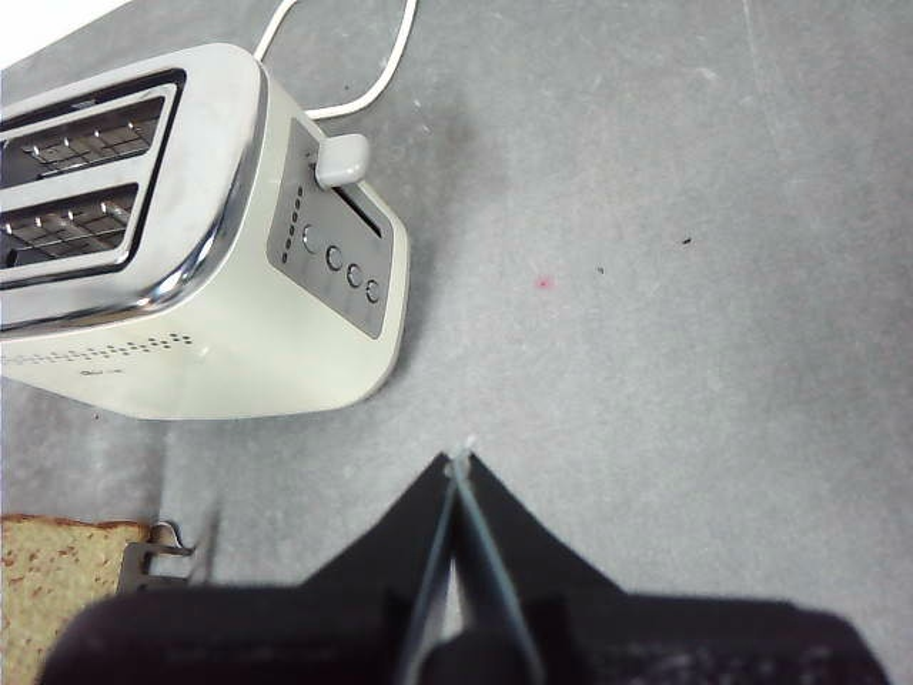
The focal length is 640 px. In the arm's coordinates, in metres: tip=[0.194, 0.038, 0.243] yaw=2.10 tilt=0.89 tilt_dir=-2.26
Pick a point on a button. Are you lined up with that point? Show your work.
Button: at (344, 159)
Where the gripper would land if lowered straight down: (642, 578)
Gap right in the picture ≈ -0.106 m
Gap up in the picture ≈ 0.188 m
Picture right, in the arm's axes = (cos(yaw), sin(yaw)) = (cos(2.10), sin(2.10)) = (-0.505, 0.863)
Picture up, in the arm's axes = (-sin(yaw), cos(yaw)) = (-0.863, -0.505)
Move = gap right × picture right + gap up × picture up = -0.106 × (-0.505, 0.863) + 0.188 × (-0.863, -0.505) = (-0.109, -0.186) m
New position = tip + move = (0.194, 0.038) + (-0.109, -0.186) = (0.085, -0.148) m
Distance to move = √((-0.109)² + (-0.186)²) = 0.216 m
Lined up (within 0.02 m)? 0.216 ≥ 0.02, so no
